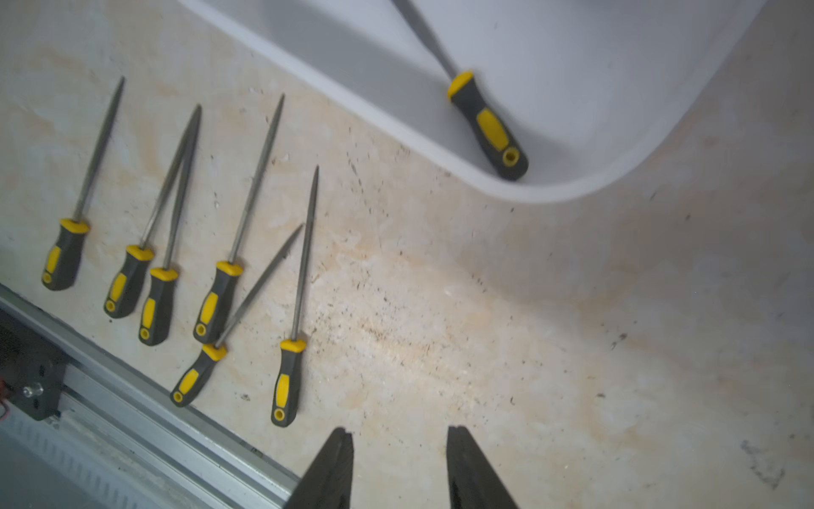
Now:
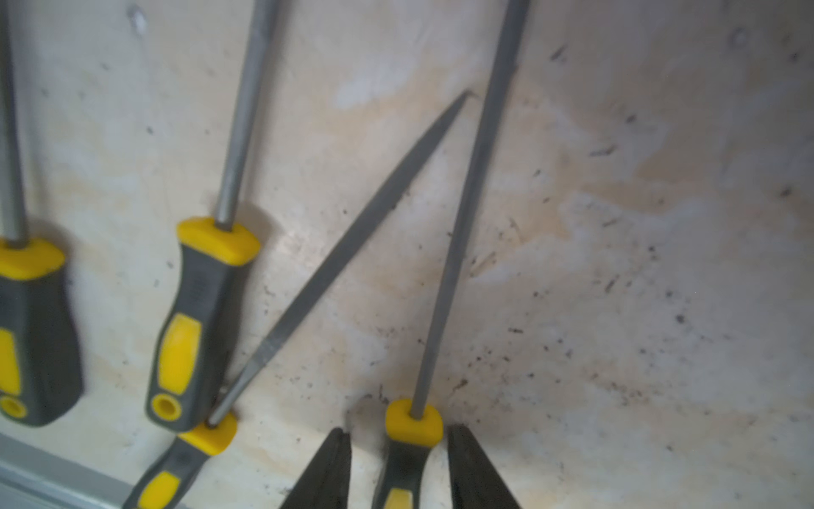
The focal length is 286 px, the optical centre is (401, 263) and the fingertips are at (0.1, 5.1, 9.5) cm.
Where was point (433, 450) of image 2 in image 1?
[299, 356]
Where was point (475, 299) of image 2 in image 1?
[314, 292]
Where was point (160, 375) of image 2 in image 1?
[201, 315]
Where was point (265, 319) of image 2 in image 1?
[242, 300]
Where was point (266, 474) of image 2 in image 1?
[236, 384]
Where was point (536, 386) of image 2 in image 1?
[342, 331]
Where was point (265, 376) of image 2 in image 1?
[240, 327]
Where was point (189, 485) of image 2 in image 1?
[203, 381]
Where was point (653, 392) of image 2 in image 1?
[386, 333]
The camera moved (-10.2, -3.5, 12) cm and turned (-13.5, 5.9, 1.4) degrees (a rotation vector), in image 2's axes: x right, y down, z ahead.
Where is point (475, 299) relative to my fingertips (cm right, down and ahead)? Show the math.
Same point in image 1: (314, 292)
Lens distortion: small
Without the rotation = (314, 292) rotated by (13.5, -5.9, -1.4) degrees = (280, 227)
Shift in x = 280 - 475 = -195 px
Pixels from centre = 280 - 401 = -121 px
Depth = (focal length * move right - pixels from centre * move ahead) / shift = (286 * (-10.2) - (-121) * 12) / (-195) = (-2917.2 - (-1452)) / (-195) = -1465.2 / (-195) = 7.5 cm
Right of the camera = (x - centre x) * depth / focal length = (475 - 401) * 7.5 / 286 = 1.9 cm
Down from the camera = (y - centre y) * depth / focal length = (299 - 263) * 7.5 / 286 = 0.9 cm
Offset = (right, down, depth) - fingertips = (1.9, 0.9, 7.5) - (0.1, 5.1, 9.5) = (1.8, -4.2, -2.0) cm
Would the fingertips close on that exact spot? no
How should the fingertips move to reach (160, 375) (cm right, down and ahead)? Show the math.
Same point in image 1: (201, 315)
Lens distortion: small
Without the rotation = (201, 315) rotated by (13.5, -5.9, -1.4) degrees = (158, 254)
Shift in y = 254 - 375 = -121 px
Pixels from centre = 254 - 263 = -9 px
Depth = (focal length * move down - pixels from centre * move ahead) / shift = (286 * (-3.5) - (-9) * 12) / (-121) = (-1001 - (-108)) / (-121) = -893 / (-121) = 7.4 cm
Right of the camera ~ -6.2 cm
Down from the camera ~ 2.7 cm
Offset = (right, down, depth) - fingertips = (-6.2, 2.7, 7.4) - (0.1, 5.1, 9.5) = (-6.3, -2.4, -2.1) cm
Would the fingertips close on that exact spot? no
